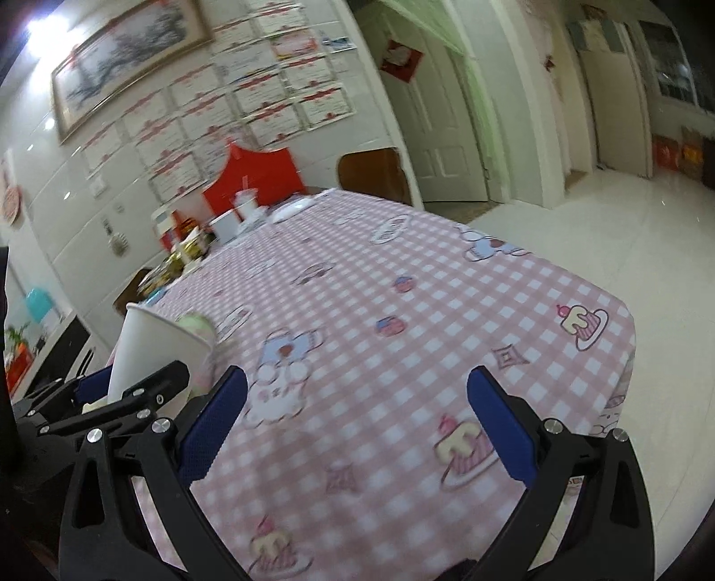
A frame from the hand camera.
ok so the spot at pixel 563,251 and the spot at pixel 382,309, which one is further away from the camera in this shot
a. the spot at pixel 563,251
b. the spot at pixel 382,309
a. the spot at pixel 563,251
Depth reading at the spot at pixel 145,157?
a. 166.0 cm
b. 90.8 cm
b. 90.8 cm
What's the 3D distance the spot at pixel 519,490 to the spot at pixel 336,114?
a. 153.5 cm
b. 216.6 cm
a. 153.5 cm
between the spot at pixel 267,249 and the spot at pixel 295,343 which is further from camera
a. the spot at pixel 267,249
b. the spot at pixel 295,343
a. the spot at pixel 267,249
